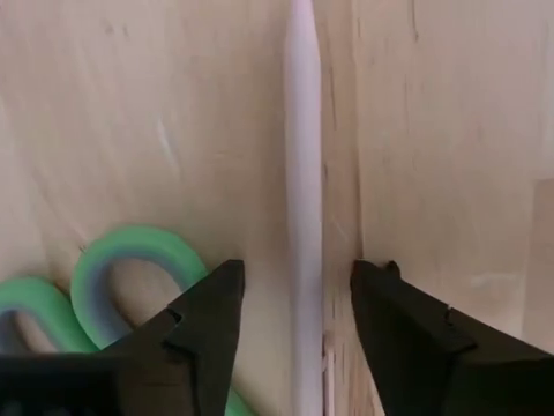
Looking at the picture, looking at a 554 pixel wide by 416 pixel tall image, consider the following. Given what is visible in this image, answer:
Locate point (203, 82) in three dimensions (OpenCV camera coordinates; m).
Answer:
(-0.017, -0.029, 0.086)

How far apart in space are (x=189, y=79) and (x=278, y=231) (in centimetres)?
4.2

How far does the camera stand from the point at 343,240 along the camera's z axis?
0.318 feet

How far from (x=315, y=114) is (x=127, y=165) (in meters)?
0.047

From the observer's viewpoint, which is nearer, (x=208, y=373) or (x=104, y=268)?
(x=208, y=373)

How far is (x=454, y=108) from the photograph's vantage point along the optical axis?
0.289ft

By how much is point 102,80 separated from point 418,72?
0.072 metres

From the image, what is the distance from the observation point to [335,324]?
104 millimetres

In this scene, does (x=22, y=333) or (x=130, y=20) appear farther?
(x=22, y=333)

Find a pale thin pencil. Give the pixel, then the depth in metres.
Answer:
(300, 173), 0.090 metres

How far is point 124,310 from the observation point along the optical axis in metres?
0.108

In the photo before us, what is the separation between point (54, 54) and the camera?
0.273 ft

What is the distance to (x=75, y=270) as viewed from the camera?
0.324 feet

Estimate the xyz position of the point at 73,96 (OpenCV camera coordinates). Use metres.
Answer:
(-0.048, -0.026, 0.086)

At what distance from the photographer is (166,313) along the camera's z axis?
0.071m

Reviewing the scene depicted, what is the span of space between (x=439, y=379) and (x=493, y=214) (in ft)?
0.160

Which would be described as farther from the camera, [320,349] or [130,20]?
[320,349]

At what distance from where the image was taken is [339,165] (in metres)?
0.091
